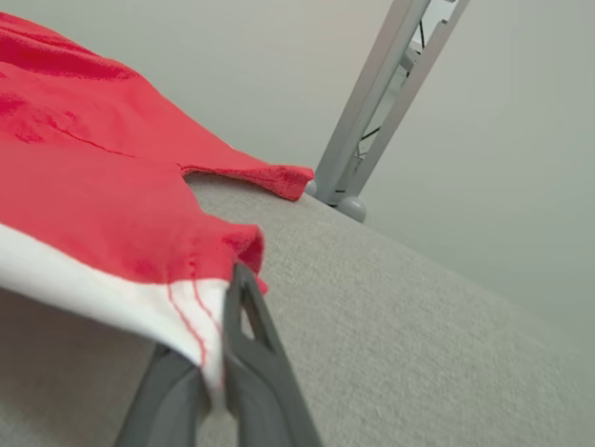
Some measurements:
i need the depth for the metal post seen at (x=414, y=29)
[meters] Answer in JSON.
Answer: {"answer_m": 0.564}
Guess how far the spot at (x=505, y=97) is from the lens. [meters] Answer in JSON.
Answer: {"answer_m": 0.566}
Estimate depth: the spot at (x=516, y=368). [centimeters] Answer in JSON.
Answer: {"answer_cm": 28.7}
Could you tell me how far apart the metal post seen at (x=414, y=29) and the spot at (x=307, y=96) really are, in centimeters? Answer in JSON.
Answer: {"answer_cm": 14.4}
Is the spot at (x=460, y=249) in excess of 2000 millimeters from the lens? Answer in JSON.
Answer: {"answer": false}
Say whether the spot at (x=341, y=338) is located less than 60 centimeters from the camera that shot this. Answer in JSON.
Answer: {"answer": true}
